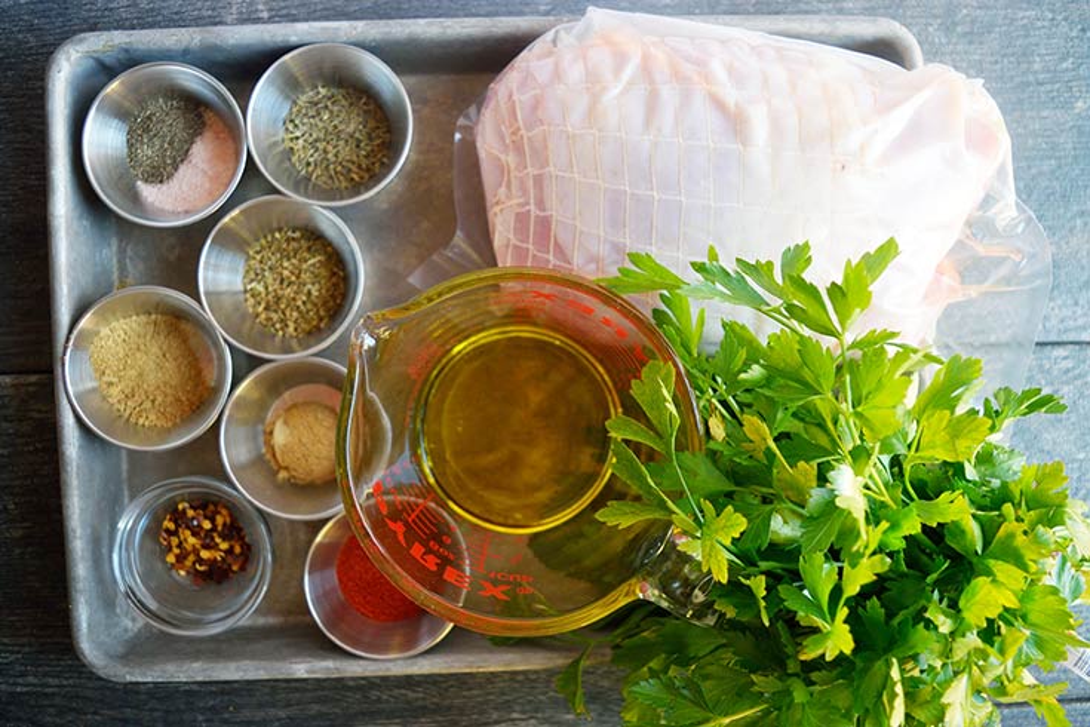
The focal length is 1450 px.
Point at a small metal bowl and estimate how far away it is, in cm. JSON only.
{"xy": [89, 385], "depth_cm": 53.9}
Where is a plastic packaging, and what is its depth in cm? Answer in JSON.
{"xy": [860, 165], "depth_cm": 49.0}
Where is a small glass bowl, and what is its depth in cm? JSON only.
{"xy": [175, 588], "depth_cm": 55.5}
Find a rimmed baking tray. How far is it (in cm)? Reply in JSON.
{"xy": [171, 260], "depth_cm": 55.3}
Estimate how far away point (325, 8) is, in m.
0.556
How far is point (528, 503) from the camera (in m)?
0.467
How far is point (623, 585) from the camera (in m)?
0.449
